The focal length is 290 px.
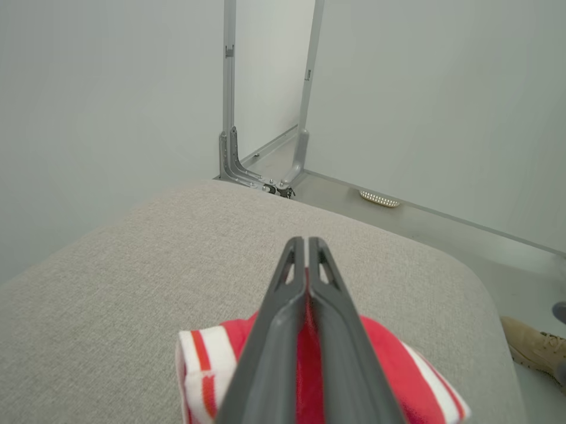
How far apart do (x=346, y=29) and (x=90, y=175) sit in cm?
84.4

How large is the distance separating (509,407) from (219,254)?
12.18 inches

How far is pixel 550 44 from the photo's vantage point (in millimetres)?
673

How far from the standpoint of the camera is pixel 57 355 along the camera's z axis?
229 millimetres

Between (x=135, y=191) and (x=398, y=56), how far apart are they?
2.846 ft

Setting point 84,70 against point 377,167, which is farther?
point 377,167

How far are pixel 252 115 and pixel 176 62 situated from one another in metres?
0.467

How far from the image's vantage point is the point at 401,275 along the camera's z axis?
342 mm

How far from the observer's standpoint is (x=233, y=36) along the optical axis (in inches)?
35.31

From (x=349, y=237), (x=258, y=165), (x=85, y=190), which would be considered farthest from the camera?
(x=258, y=165)

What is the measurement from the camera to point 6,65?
44.6cm

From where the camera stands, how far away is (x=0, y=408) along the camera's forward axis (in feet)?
0.638

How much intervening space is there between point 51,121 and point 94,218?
0.240 meters

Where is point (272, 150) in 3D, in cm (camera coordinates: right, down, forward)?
(-5.4, -31.4, 149.5)

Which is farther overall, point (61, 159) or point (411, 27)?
point (411, 27)

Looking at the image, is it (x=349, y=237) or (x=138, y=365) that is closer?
(x=138, y=365)

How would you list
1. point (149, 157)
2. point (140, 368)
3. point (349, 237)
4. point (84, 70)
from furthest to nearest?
point (149, 157), point (84, 70), point (349, 237), point (140, 368)

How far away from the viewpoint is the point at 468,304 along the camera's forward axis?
31.4 cm

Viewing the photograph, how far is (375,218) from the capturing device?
1.114 meters

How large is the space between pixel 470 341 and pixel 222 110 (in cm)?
95.4

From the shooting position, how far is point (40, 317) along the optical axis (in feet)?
0.846

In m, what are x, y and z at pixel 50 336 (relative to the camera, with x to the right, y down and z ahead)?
(-0.183, 0.098, 0.242)

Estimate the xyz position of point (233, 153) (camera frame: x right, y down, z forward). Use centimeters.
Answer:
(-19.4, -23.1, 116.8)
